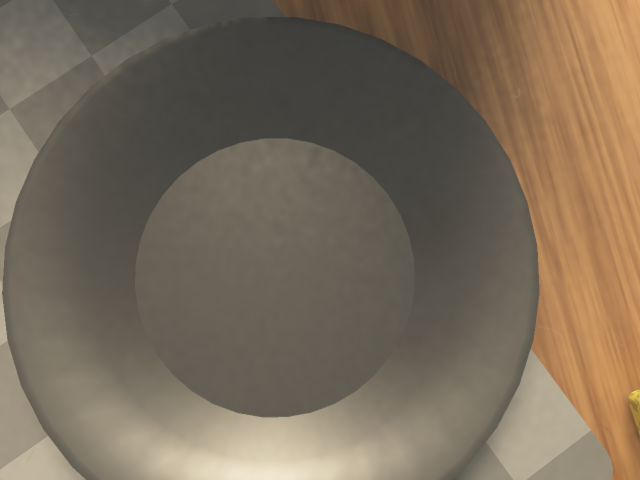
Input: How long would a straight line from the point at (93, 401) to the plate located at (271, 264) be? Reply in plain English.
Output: From the point at (93, 401) to the plate located at (271, 264) it is 6.9 cm.
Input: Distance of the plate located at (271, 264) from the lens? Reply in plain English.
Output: The plate located at (271, 264) lies at roughly 21.2 cm from the camera.
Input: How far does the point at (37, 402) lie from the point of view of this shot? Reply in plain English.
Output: The z-distance from the camera to the point at (37, 402) is 19.1 cm.
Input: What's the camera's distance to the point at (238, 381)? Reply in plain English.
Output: In camera coordinates, the point at (238, 381) has a depth of 20.7 cm.
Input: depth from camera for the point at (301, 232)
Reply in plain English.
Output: The point at (301, 232) appears at a camera distance of 21.4 cm.
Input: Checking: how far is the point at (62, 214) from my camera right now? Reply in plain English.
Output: Relative to the camera, the point at (62, 214) sits at a depth of 20.3 cm.
